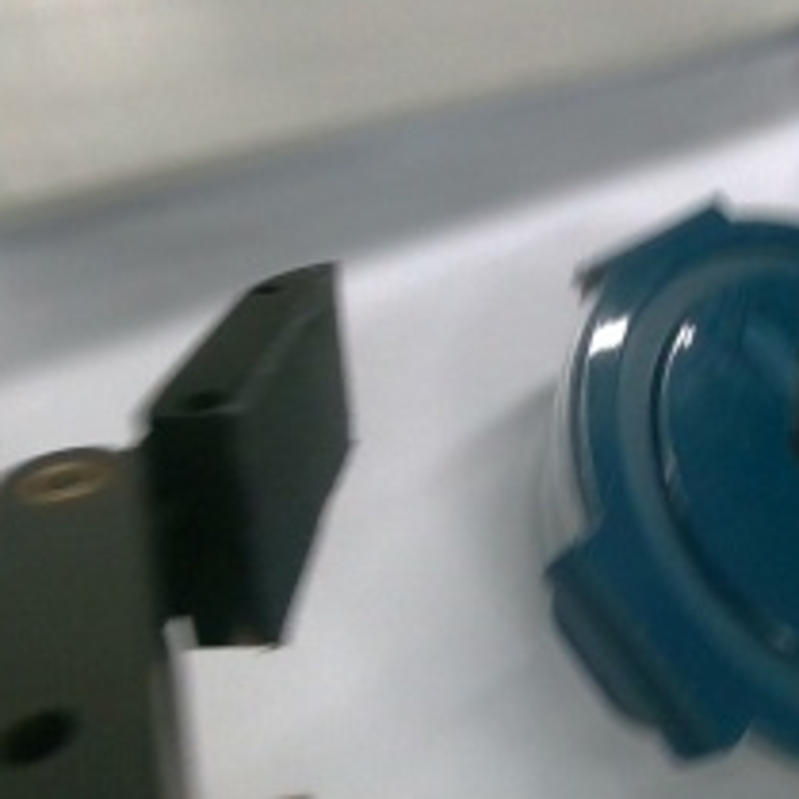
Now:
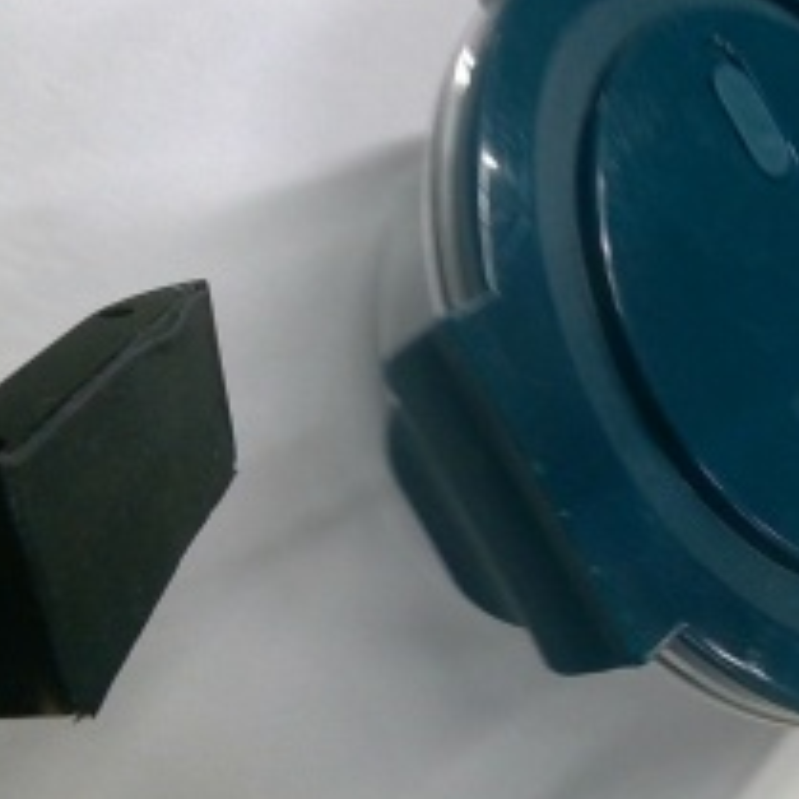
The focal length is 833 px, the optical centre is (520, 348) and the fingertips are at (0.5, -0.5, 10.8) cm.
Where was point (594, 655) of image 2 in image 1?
[692, 752]
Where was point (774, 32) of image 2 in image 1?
[795, 285]
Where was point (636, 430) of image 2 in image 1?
[709, 595]
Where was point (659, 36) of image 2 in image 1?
[703, 311]
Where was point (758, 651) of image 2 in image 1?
out of view
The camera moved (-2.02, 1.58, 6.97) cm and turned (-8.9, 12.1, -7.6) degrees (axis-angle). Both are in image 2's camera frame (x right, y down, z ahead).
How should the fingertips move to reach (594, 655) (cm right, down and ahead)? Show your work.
In image 1: (692, 752)
Lens distortion: small
With the camera's turn undone = (692, 752) rotated by (8.9, -12.1, 7.6) degrees = (467, 604)
Disparity in x = 467 - 594 = -127 px
Pixels from centre = 467 - 520 = -53 px
Depth = (focal length * move right - pixels from centre * move ahead) / disparity = (833 * (-2.02) - (-53) * 6.97) / (-127) = (-1682.66 - (-369.41)) / (-127) = -1313.25 / (-127) = 10.3 cm
Right of the camera = (x - centre x) * depth / focal length = (594 - 520) * 10.3 / 833 = 0.9 cm
Down from the camera = (y - centre y) * depth / focal length = (655 - 348) * 10.3 / 833 = 3.8 cm
From the fingertips = (right, down, depth) - fingertips = (0.9, 3.8, 10.3) - (0.5, -0.5, 10.8) = (0.4, 4.3, -0.5) cm
Between the fingers? no
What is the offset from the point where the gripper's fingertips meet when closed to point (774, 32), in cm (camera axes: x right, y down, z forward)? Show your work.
In image 1: (795, 285)
Lens distortion: small
With the camera's turn undone = (795, 285) rotated by (8.9, -12.1, 7.6) degrees = (628, 183)
Disparity in y = 183 - 32 = 151 px
Pixels from centre = 183 - 348 = -165 px
Depth = (focal length * move down - pixels from centre * move ahead) / disparity = (833 * 1.58 - (-165) * 6.97) / 151 = (1316.14 - (-1150.05)) / 151 = 2466.19 / 151 = 16.3 cm
Right of the camera = (x - centre x) * depth / focal length = (774 - 520) * 16.3 / 833 = 5.0 cm
Down from the camera = (y - centre y) * depth / focal length = (32 - 348) * 16.3 / 833 = -6.2 cm
From the fingertips = (right, down, depth) - fingertips = (5.0, -6.2, 16.3) - (0.5, -0.5, 10.8) = (4.5, -5.7, 5.5) cm
Between the fingers? no
